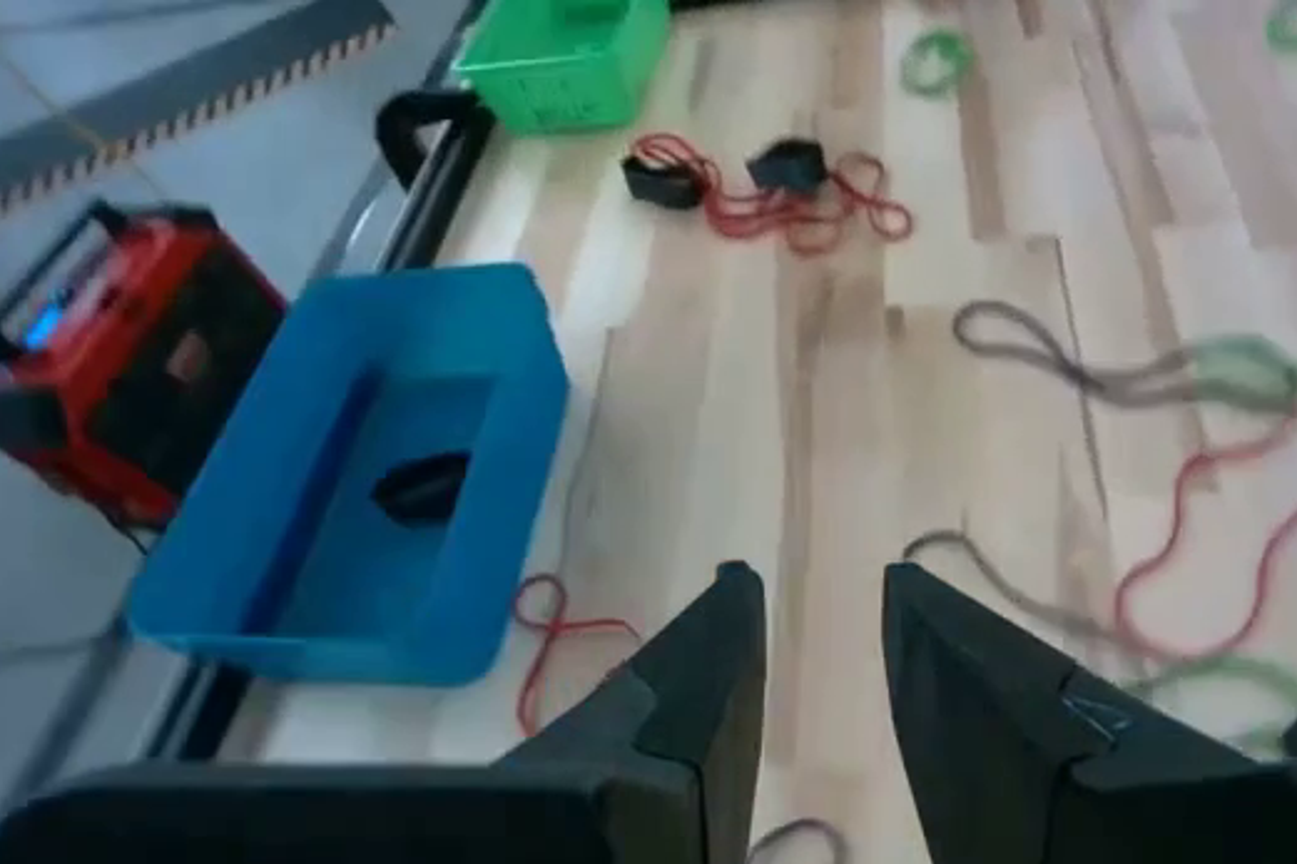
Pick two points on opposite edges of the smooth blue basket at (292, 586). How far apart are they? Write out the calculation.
Physical size ≈ 13.7 cm
Opposite edges: (228, 425), (535, 510)
Apparent size = √((535 − 228)² + (510 − 425)²) = 319 px
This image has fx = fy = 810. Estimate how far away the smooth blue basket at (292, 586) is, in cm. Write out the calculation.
Distance from the camera = focal length × physical size ÷ apparent size = 810 × 13.7 ÷ 319 = 34.8 cm
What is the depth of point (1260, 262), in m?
0.37
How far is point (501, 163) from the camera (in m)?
0.54
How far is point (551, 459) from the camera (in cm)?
38.1
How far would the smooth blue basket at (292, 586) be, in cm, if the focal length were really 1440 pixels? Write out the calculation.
Distance from the camera = focal length × physical size ÷ apparent size = 1440 × 13.7 ÷ 319 = 61.8 cm
